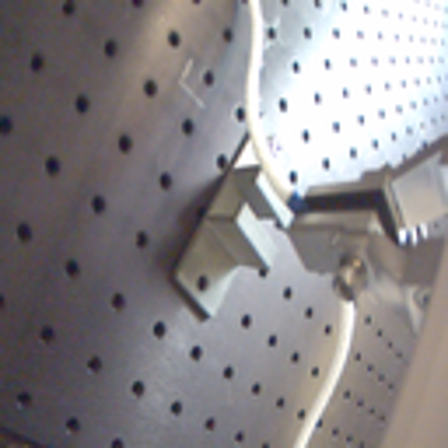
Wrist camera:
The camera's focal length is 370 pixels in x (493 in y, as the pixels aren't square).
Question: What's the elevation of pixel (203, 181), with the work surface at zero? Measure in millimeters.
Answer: Roughly 0 millimeters

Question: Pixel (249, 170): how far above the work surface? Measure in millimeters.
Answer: Roughly 18 millimeters

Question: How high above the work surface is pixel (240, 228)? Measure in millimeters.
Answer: Roughly 28 millimeters

